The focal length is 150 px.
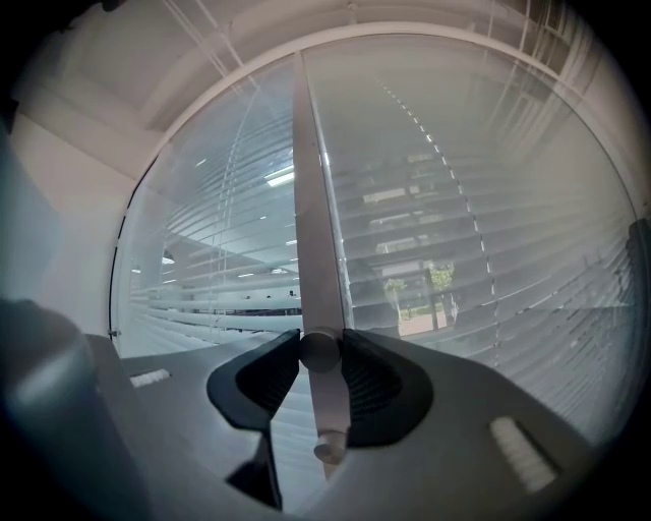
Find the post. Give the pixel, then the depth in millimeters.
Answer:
(308, 193), 125 millimeters

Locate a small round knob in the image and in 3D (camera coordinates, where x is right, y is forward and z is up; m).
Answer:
(317, 350), at (-0.003, 0.098, -0.067)

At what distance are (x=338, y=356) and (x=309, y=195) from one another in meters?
0.126

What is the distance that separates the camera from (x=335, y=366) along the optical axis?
0.095 metres

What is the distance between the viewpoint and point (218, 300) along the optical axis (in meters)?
0.193

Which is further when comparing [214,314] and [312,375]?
[214,314]

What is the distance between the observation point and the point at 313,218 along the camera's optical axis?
12.0 centimetres

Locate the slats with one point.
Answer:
(436, 254)

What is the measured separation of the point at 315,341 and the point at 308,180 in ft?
0.420

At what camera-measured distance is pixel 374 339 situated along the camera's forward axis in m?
0.073

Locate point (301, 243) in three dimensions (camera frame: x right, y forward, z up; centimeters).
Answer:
(-1.6, 11.9, 0.9)

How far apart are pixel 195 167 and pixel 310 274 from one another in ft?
1.526

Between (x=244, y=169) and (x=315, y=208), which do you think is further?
(x=244, y=169)

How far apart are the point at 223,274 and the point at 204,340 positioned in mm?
107

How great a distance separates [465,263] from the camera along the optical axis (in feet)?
0.369

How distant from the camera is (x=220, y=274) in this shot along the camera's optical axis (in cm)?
20.2

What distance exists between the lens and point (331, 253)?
0.113 m

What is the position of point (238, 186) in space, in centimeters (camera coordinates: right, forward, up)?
(-14.0, 22.9, 11.5)

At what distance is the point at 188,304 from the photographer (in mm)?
215

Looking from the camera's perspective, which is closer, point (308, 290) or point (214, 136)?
point (308, 290)
